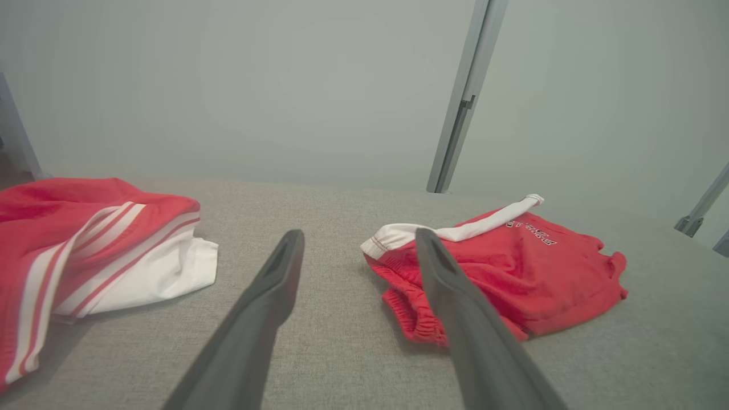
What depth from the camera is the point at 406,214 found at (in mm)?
379

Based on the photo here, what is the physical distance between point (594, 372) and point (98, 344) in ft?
1.173

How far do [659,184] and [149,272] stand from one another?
1.286m

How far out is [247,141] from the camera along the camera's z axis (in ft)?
2.164

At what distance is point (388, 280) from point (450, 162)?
24.10 inches

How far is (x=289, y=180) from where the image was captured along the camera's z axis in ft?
2.358

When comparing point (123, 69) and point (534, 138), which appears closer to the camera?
point (123, 69)

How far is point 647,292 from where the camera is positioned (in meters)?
0.289

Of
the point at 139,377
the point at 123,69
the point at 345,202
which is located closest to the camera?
the point at 139,377

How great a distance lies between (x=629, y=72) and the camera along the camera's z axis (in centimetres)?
68.2

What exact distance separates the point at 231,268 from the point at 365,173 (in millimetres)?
525

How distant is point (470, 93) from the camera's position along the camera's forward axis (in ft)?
2.254

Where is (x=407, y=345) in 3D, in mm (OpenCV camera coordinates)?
(32, 105, 203)

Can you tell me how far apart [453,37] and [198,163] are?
0.648 meters

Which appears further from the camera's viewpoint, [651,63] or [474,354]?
[651,63]

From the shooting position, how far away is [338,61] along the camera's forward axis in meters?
0.609

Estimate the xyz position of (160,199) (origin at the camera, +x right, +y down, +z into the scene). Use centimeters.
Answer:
(-18.7, -0.5, 25.3)

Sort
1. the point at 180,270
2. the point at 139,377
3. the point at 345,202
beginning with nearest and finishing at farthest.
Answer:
1. the point at 139,377
2. the point at 180,270
3. the point at 345,202

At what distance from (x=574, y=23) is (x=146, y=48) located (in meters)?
0.911

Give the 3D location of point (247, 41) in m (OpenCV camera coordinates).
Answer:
(-0.233, -0.327, 0.566)

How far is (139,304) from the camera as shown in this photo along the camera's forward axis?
0.644 ft

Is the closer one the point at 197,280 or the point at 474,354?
the point at 474,354

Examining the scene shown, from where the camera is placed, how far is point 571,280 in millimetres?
245
